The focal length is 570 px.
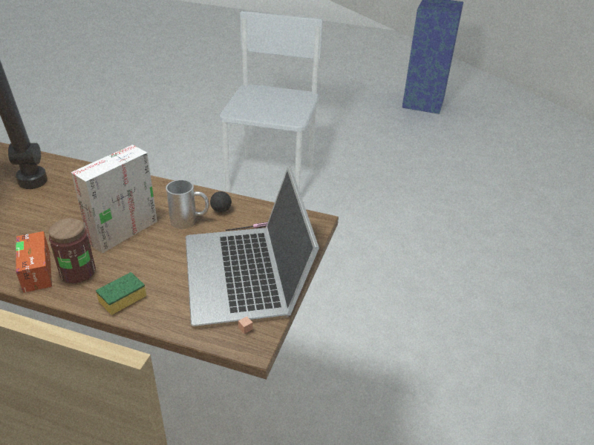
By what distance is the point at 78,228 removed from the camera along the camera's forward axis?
124.8 cm

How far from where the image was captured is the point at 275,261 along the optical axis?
135.9 cm

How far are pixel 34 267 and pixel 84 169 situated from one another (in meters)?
0.24

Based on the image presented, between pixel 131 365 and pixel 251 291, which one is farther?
pixel 251 291

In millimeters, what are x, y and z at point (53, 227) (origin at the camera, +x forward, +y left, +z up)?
(1250, 532, -11)

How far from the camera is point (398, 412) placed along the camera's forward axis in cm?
203.8

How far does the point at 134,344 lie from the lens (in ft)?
7.37

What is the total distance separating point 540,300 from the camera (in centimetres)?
251.8

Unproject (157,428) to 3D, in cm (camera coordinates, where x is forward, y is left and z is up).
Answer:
(63.7, 15.6, -22.9)

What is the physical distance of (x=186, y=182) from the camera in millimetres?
1459

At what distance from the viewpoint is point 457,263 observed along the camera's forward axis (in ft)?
8.84

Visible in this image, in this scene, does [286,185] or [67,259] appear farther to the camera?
[286,185]

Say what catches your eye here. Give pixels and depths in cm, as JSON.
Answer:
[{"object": "jar", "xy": [71, 250], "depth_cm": 124.1}, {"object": "mug", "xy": [183, 204], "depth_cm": 142.8}, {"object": "box", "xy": [115, 197], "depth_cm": 134.8}]

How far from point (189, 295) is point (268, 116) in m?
1.72

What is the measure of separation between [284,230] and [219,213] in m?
0.28

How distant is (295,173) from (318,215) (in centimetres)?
140.9

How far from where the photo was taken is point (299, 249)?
3.974 feet

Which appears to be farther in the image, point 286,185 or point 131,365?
point 286,185
